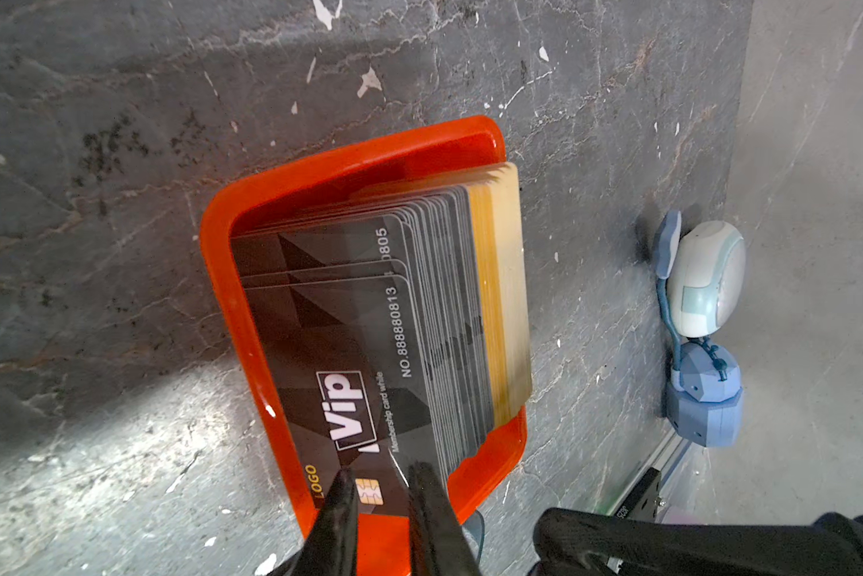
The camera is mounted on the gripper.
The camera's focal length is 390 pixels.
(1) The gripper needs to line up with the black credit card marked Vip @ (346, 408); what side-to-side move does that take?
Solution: Left: 1.1 cm
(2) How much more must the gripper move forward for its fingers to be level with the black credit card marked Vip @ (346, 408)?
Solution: Approximately 3.0 cm
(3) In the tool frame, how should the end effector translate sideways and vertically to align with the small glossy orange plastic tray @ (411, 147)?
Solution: Right: 0.8 cm and up: 6.9 cm
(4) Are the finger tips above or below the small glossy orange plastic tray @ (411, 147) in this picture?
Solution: Below
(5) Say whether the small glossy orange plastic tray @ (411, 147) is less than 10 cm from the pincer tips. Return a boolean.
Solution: True
